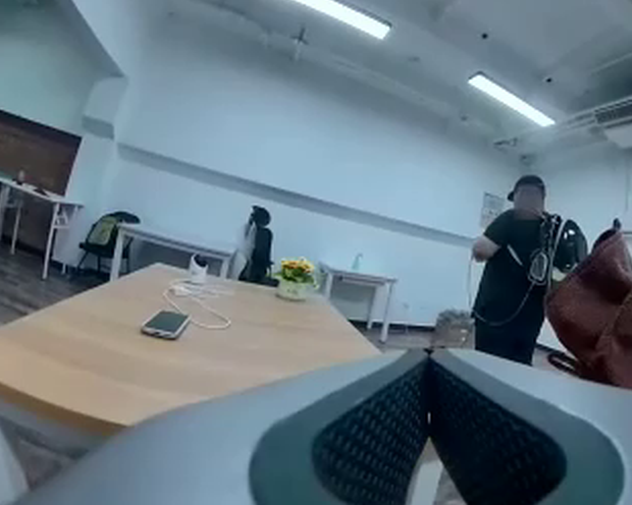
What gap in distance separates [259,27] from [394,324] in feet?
12.830

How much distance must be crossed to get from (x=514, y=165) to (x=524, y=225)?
351.7 centimetres

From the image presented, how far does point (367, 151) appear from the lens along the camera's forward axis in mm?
3620

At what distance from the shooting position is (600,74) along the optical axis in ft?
6.531

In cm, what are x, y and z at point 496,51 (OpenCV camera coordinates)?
(178.0, -213.9, 241.8)

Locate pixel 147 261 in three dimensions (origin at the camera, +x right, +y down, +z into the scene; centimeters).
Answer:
(-183.9, 13.3, 345.4)

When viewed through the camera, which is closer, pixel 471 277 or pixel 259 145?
pixel 259 145

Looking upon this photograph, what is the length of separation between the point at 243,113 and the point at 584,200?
4.397m

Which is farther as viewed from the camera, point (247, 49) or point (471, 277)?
point (471, 277)

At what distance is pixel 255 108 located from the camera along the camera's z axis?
3.365m

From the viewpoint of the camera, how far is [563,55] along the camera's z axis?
2.041m

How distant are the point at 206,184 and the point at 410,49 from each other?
8.803 ft

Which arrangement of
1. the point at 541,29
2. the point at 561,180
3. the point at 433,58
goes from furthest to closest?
the point at 561,180, the point at 433,58, the point at 541,29

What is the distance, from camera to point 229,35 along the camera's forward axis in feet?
10.456

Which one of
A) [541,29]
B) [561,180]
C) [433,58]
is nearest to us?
[541,29]

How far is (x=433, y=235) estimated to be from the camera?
3940 millimetres

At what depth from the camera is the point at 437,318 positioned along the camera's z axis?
405.8 centimetres

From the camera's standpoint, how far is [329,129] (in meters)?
3.513

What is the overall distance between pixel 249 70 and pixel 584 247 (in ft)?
12.035

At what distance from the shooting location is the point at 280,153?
348.3 centimetres

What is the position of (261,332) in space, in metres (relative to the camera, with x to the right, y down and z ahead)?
(-0.147, 0.213, 0.859)

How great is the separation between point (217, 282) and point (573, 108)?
4227 millimetres

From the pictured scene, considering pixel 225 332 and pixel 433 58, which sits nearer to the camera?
pixel 225 332
